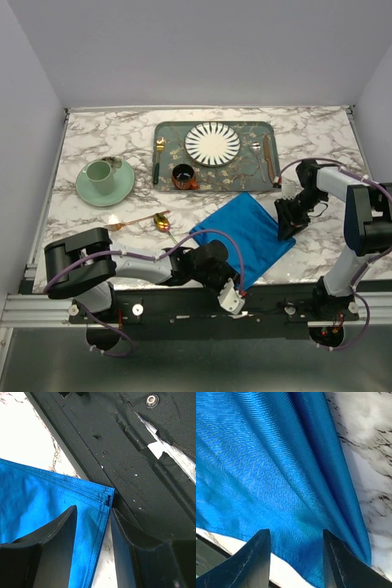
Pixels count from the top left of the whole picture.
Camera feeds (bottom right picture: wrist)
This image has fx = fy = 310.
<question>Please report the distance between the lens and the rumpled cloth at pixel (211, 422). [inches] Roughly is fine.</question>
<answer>~5 inches.</answer>
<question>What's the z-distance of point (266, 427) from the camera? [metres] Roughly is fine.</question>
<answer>~0.10 metres.</answer>
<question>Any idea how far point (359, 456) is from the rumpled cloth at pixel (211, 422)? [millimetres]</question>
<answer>~67 millimetres.</answer>
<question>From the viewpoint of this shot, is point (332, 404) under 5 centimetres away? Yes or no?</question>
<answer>No.</answer>
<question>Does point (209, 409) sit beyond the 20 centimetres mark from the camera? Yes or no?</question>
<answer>No.</answer>
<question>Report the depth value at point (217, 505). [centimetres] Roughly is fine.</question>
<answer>~20 centimetres.</answer>
